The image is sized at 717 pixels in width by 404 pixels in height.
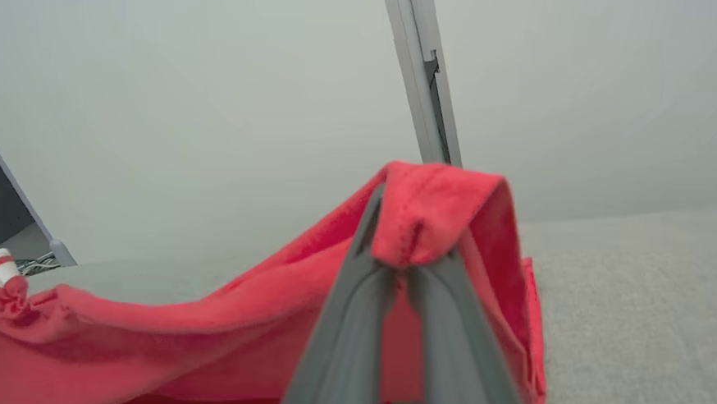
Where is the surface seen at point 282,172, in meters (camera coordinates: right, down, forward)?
(-0.138, -0.056, 0.752)

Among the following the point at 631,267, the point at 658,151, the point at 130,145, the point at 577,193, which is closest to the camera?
the point at 631,267

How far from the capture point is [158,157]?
0.829 metres

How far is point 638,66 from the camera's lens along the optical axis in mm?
479

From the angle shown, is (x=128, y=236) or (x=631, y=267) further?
(x=128, y=236)

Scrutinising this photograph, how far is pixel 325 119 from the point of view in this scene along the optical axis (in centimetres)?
67.0

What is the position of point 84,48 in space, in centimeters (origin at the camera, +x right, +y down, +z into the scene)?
(-49.4, -27.8, 75.4)

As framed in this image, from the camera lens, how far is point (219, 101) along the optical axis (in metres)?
0.717

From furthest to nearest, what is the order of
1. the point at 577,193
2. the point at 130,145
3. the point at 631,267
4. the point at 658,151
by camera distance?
the point at 130,145, the point at 577,193, the point at 658,151, the point at 631,267

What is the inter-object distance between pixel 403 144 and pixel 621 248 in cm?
39.5

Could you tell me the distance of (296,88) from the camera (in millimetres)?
659

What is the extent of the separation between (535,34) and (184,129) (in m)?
0.626

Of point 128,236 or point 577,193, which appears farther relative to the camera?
point 128,236

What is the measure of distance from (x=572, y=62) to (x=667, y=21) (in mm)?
122

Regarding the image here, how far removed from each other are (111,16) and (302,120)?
37.2 cm

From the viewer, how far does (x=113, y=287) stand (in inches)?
19.29

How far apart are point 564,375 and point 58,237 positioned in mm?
1206

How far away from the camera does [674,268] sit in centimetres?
26.7

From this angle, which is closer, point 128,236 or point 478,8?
point 478,8

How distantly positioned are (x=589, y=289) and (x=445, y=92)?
391 mm

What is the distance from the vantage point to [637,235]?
31.4 cm

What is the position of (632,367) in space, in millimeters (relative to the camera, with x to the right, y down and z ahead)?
(154, 95, 214)

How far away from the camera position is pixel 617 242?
1.022 ft
